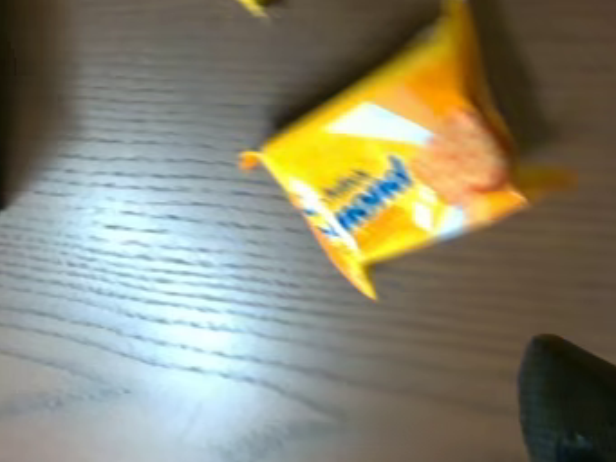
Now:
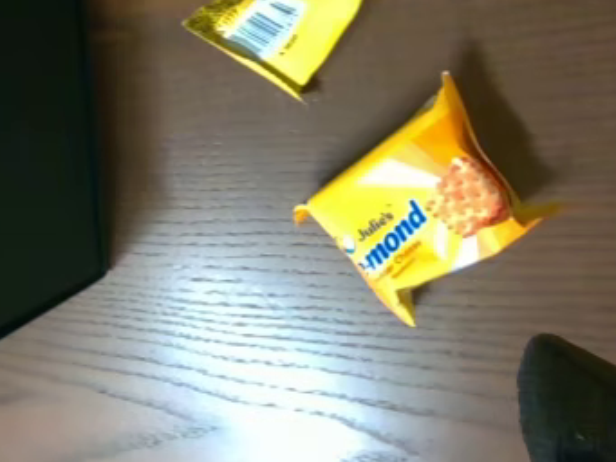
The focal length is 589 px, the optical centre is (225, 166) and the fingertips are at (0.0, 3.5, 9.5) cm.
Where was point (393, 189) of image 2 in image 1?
[371, 141]
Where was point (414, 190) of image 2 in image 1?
[397, 144]
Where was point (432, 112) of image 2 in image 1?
[431, 48]
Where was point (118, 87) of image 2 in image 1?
out of view
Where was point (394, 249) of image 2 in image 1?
[366, 215]
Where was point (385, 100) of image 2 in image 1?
[367, 24]
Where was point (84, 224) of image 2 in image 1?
out of view
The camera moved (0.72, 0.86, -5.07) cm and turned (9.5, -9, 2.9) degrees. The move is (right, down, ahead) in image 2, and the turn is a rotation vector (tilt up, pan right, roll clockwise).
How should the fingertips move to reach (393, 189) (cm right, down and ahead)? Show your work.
Match in image 1: (371, 141)
Lens distortion: small
Without the rotation = (371, 141) rotated by (-9.5, 9, -2.9) degrees = (476, 230)
Disparity in x = 476 - 393 = 83 px
Pixels from centre = 476 - 225 = 251 px
Depth = (focal length * move right - pixels from centre * move ahead) / disparity = (589 * 0.72 - 251 * (-5.07)) / 83 = (424.08 - (-1272.57)) / 83 = 1696.65 / 83 = 20.4 cm
Right of the camera = (x - centre x) * depth / focal length = (393 - 225) * 20.4 / 589 = 5.8 cm
Down from the camera = (y - centre y) * depth / focal length = (189 - 166) * 20.4 / 589 = 0.8 cm
Offset = (right, down, depth) - fingertips = (5.8, 0.8, 20.4) - (0.0, 3.5, 9.5) = (5.8, -2.7, 10.9) cm
Between the fingers? no
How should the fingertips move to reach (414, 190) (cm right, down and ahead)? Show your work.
Match in image 1: (397, 144)
Lens distortion: small
Without the rotation = (397, 144) rotated by (-9.5, 9, -2.9) degrees = (506, 232)
Disparity in x = 506 - 414 = 92 px
Pixels from centre = 506 - 225 = 281 px
Depth = (focal length * move right - pixels from centre * move ahead) / disparity = (589 * 0.72 - 281 * (-5.07)) / 92 = (424.08 - (-1424.67)) / 92 = 1848.75 / 92 = 20.1 cm
Right of the camera = (x - centre x) * depth / focal length = (414 - 225) * 20.1 / 589 = 6.4 cm
Down from the camera = (y - centre y) * depth / focal length = (190 - 166) * 20.1 / 589 = 0.8 cm
Offset = (right, down, depth) - fingertips = (6.4, 0.8, 20.1) - (0.0, 3.5, 9.5) = (6.4, -2.7, 10.6) cm
Between the fingers? no
